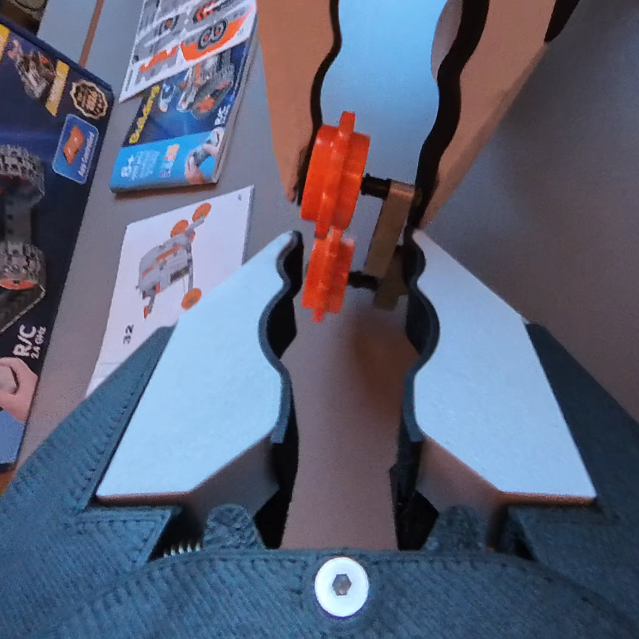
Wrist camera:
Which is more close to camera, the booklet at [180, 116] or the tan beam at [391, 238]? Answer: tan beam
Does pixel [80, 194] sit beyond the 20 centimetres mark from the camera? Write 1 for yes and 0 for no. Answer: 1
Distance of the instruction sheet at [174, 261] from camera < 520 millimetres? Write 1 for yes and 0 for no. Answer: 1
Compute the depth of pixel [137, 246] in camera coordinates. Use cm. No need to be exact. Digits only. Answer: 32
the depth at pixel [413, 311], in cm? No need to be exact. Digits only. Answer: 10
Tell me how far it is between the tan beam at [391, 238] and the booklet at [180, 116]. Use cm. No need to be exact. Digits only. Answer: 25
